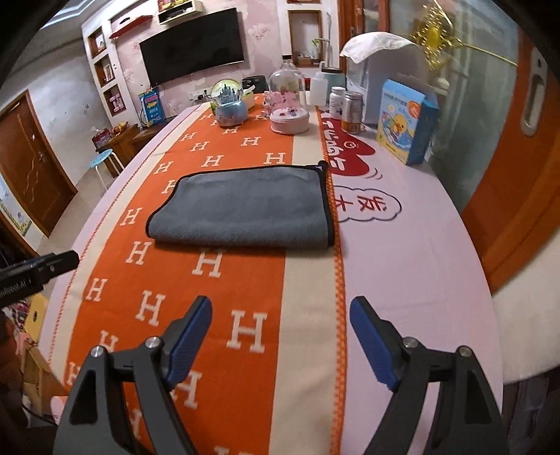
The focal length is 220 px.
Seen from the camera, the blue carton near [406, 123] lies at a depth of 14 inches.
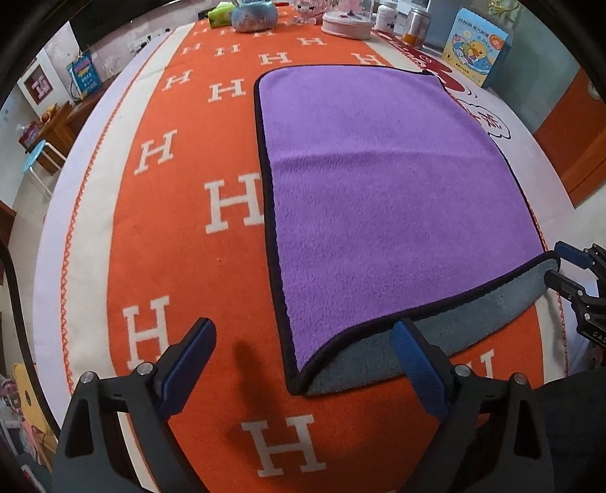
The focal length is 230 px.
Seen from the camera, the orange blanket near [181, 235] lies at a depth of 6 inches.
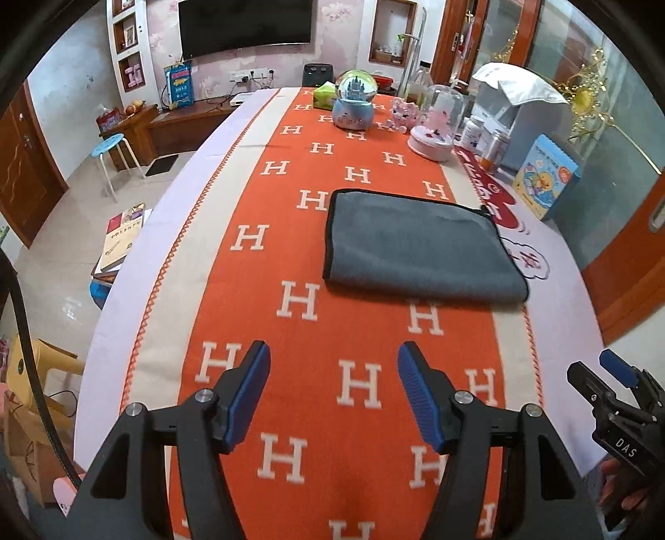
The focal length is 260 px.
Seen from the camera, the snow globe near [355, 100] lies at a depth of 19 inches.
